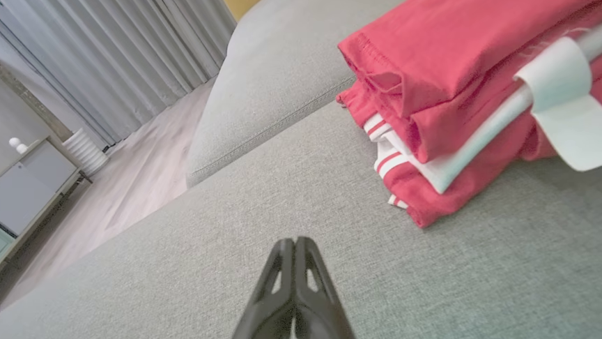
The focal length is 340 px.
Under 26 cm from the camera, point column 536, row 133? Yes
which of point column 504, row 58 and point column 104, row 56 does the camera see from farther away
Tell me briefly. The farther one is point column 104, row 56.
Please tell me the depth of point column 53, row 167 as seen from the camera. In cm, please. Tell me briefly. Somewhere near 261.5 cm.
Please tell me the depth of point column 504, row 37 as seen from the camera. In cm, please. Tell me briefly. It's roughly 16.2 cm from the lens.
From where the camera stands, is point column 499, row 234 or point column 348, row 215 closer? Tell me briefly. point column 499, row 234
